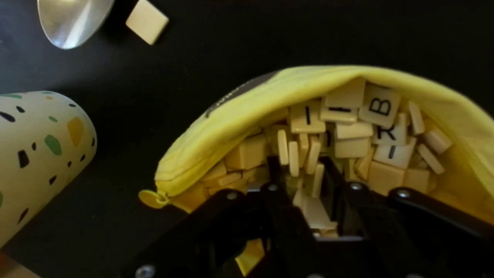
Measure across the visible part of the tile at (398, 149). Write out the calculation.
Actual size ≈ 1.7 cm
Edge pixels: (380, 144), (412, 154)
Size in pixels = sqrt((412 - 380)^2 + (154 - 144)^2) = 34 px
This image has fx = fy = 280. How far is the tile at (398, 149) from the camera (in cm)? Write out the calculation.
Depth = focal length * actual size / size in pixels = 280 * 1.7 / 34 = 14.0 cm
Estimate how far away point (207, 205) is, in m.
0.112
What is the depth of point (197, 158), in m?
0.135
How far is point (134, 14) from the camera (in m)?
0.165
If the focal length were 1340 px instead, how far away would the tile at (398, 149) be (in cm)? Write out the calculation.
Depth = focal length * actual size / size in pixels = 1340 * 1.7 / 34 = 67.0 cm
